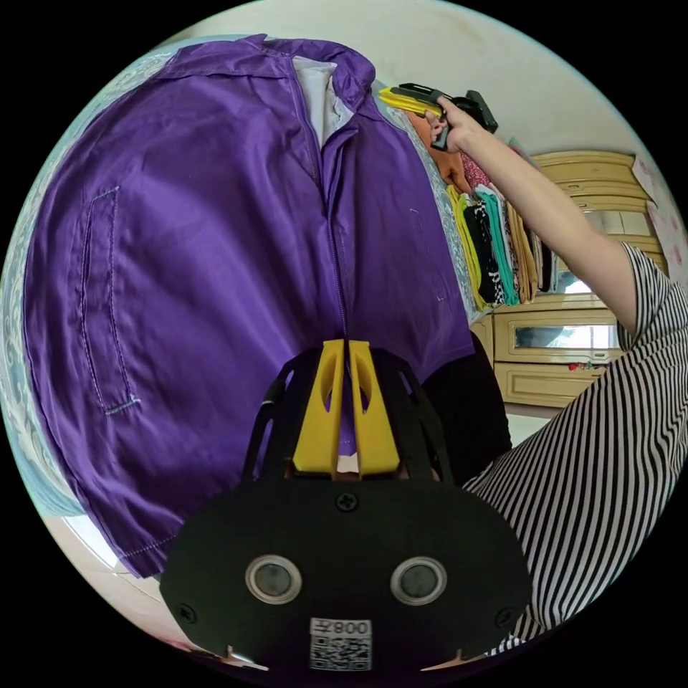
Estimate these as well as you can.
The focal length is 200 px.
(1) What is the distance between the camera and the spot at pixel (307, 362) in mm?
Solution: 105 mm.
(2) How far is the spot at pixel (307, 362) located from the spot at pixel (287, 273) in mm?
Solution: 76 mm.
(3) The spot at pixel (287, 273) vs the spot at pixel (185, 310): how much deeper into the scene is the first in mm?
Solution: 39 mm.
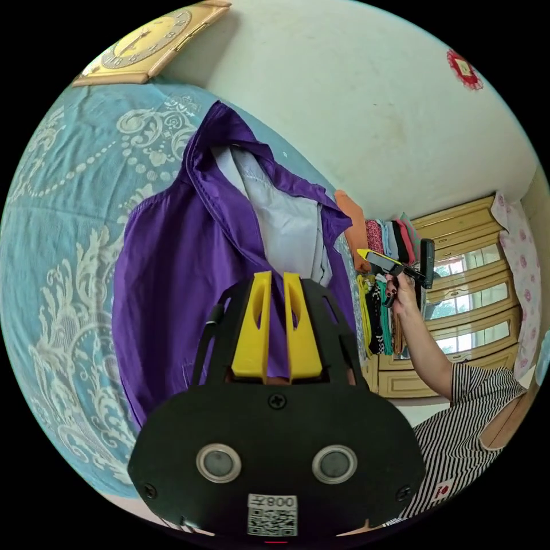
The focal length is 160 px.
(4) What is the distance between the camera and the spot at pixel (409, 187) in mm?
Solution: 709 mm.
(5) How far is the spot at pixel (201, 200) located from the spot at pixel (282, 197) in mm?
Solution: 203 mm.
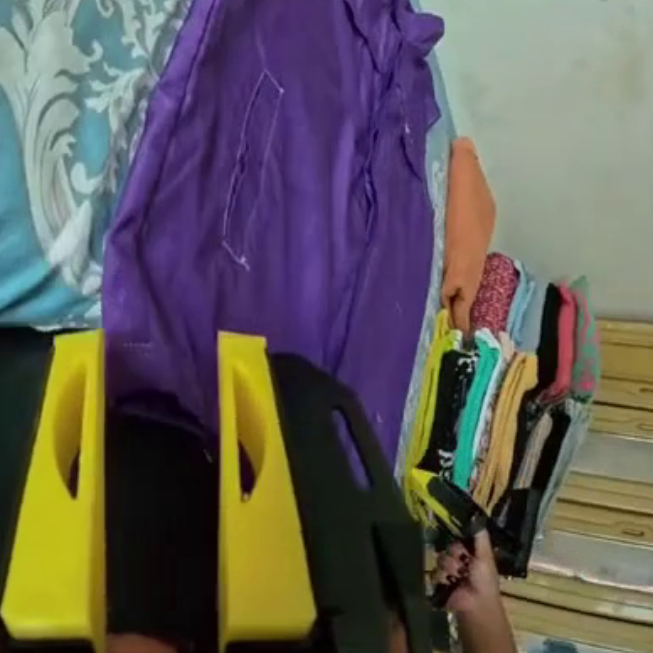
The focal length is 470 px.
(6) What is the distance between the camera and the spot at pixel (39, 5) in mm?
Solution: 156 mm.
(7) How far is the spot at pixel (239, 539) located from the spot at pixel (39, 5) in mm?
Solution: 224 mm.
